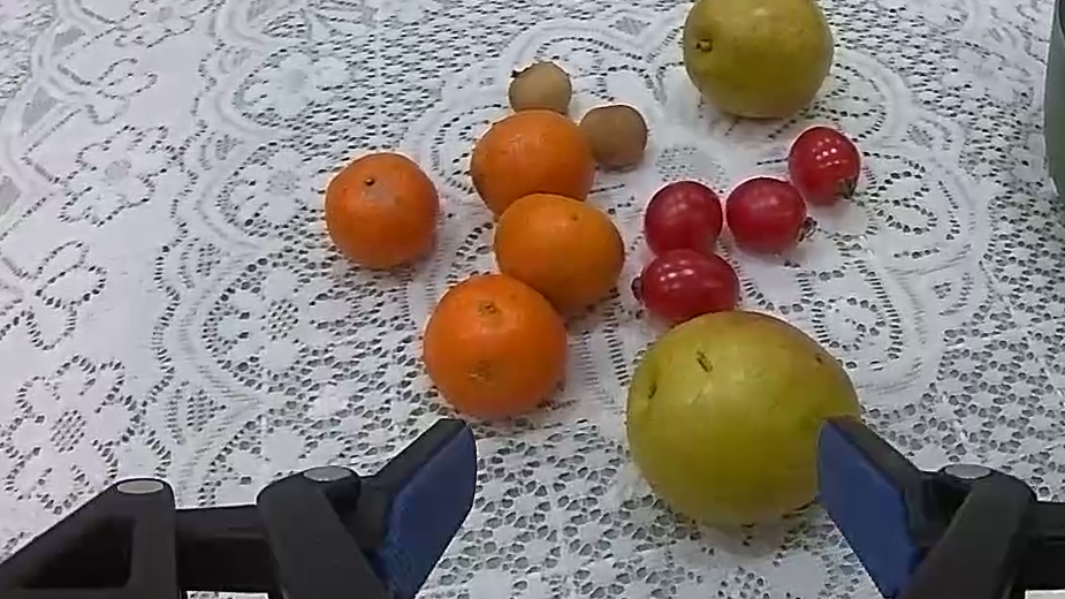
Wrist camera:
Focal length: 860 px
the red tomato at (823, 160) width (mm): 29
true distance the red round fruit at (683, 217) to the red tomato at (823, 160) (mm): 67
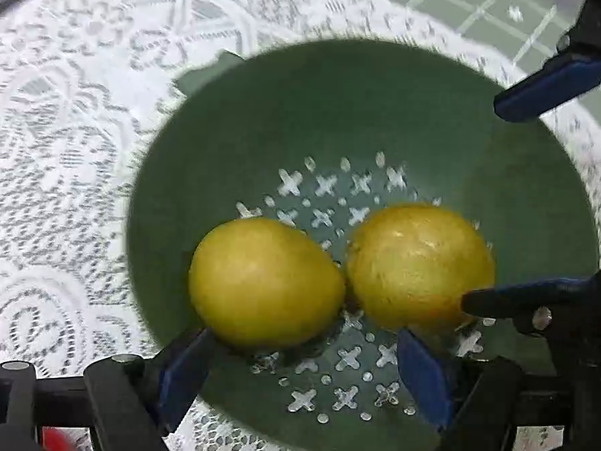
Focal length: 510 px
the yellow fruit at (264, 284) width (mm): 67
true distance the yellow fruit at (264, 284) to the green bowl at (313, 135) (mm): 108
